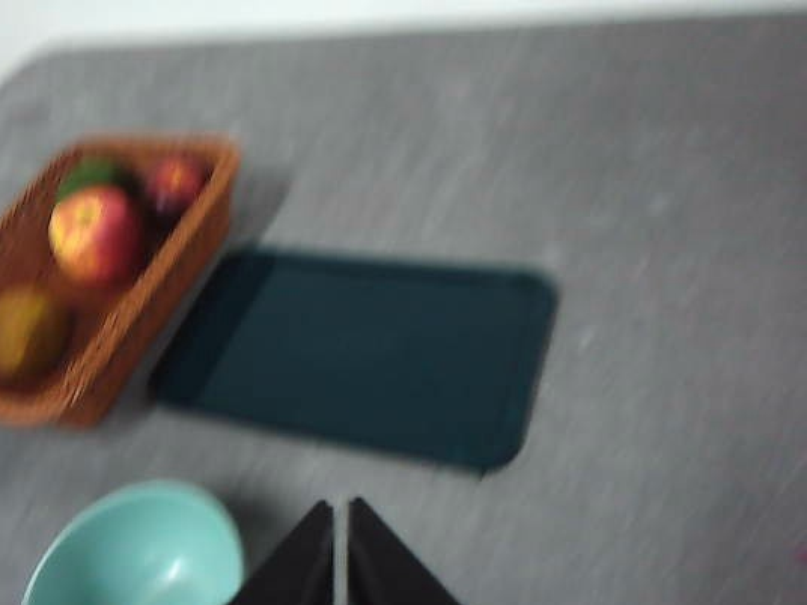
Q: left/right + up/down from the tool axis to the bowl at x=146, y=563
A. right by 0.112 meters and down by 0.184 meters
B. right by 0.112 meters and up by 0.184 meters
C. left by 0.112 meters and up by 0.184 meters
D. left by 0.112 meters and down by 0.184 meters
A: D
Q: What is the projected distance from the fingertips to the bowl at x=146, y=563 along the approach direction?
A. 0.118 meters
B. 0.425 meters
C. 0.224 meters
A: C
